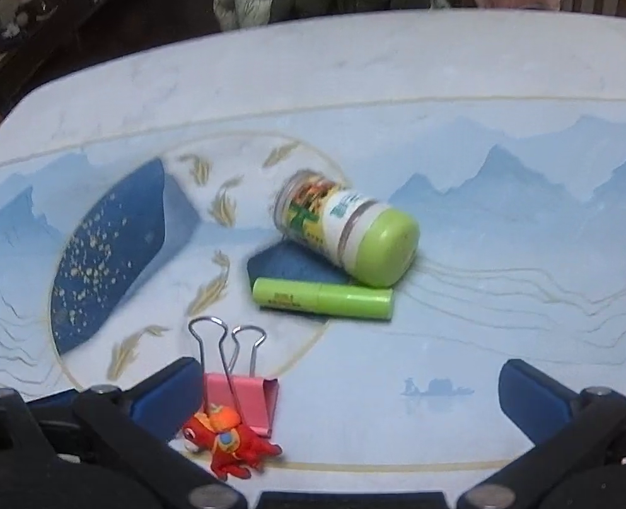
Input: the depth at point (282, 42)? No need to be exact.
Output: 485mm.
Input: For this image, determine the depth of point (222, 439). No need to be exact.
Output: 217mm.
Input: What is the depth value of point (567, 117)? No need to be exact.
Output: 330mm.
Input: Please compare point (80, 328) and point (210, 8) and say which is nearer to the camera.
Output: Point (80, 328).
Input: Range to point (270, 397)? No need to be exact.
Output: 237mm.
Input: Estimate how far point (270, 397) lies from point (210, 8) in the physical scene. No need to be exact.
Output: 2837mm.
Input: Less than 210mm between the lens and point (432, 135)?
Output: No.
